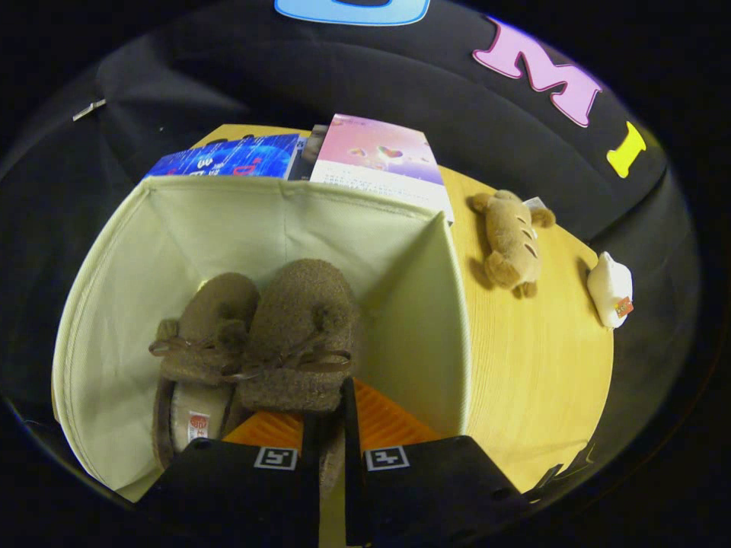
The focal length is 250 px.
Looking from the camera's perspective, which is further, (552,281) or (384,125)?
(552,281)

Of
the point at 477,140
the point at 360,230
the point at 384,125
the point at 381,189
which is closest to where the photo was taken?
the point at 360,230

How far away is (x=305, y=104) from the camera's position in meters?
0.424

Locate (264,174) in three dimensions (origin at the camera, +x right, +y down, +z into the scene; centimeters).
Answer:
(-11.1, -13.2, 24.7)

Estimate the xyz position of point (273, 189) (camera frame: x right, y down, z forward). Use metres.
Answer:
(-0.049, -0.055, 0.125)

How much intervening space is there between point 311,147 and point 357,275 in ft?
0.802

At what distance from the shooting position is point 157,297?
0.443 feet

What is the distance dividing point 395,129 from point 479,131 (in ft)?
0.807

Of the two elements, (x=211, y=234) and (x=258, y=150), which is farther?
(x=258, y=150)

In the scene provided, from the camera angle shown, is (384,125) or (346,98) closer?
(384,125)

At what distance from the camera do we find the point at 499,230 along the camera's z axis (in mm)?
353

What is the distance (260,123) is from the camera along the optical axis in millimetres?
478

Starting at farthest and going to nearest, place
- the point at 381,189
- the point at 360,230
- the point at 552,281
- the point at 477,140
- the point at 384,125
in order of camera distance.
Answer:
the point at 477,140 > the point at 552,281 > the point at 384,125 > the point at 381,189 > the point at 360,230

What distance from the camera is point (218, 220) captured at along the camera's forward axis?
5.60 inches

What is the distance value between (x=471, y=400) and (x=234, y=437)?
28.9cm

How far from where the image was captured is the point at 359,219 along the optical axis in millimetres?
144

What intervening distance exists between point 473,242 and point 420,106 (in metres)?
0.346

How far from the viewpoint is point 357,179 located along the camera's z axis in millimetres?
248

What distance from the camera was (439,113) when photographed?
1.344ft

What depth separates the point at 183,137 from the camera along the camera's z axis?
1.492 feet

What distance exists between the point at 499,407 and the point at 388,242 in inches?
11.96

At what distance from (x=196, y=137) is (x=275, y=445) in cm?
78.7

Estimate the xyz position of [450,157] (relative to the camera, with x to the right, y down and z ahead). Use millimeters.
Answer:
(209, -319, 513)
